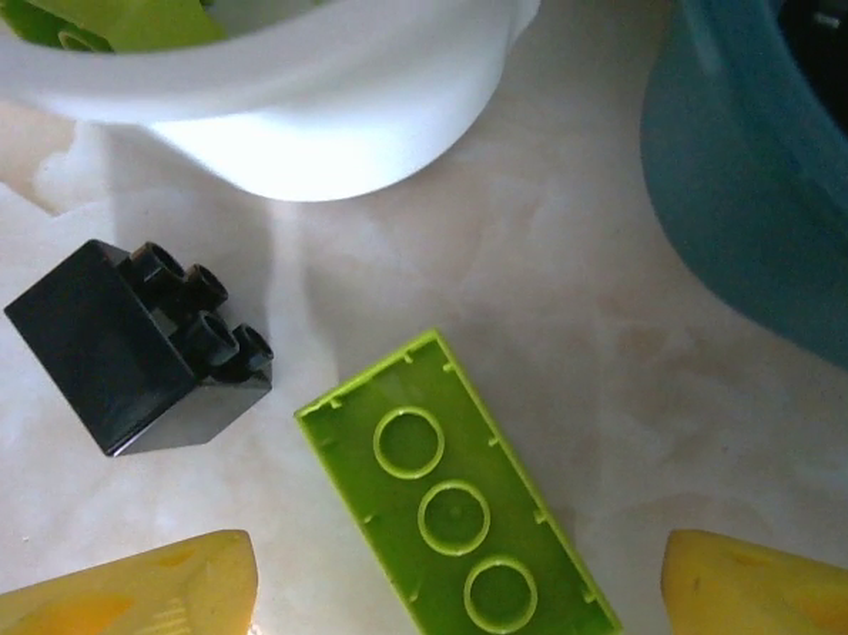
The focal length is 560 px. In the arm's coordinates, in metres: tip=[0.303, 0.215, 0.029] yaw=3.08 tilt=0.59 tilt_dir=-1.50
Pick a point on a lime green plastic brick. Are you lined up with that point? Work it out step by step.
Lime green plastic brick: pixel (505, 604)
Going straight down, the gripper lands at: (463, 548)
Error right in the picture ~ 0.007 m
Error up in the picture ~ -0.010 m
Picture right, in the arm's axes = (cos(yaw), sin(yaw)) = (cos(3.08), sin(3.08)) = (-0.998, 0.062)
Picture up, in the arm's axes = (-sin(yaw), cos(yaw)) = (-0.062, -0.998)
Move = error right * picture right + error up * picture up = 0.007 * (-0.998, 0.062) + (-0.010) * (-0.062, -0.998) = (-0.006, 0.010) m
New position = tip + move = (0.303, 0.215) + (-0.006, 0.010) = (0.297, 0.225) m
Distance to move = sqrt((-0.006)**2 + 0.010**2) = 0.012 m
Lined up (within 0.02 m)? 0.012 < 0.02, so yes
